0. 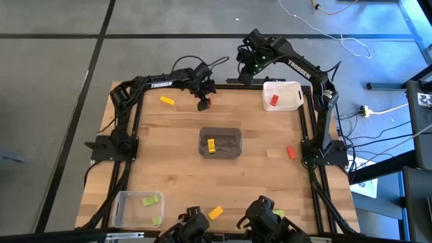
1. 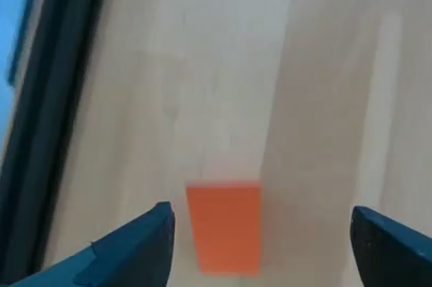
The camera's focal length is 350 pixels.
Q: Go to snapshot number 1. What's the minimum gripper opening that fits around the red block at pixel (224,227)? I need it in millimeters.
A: 33
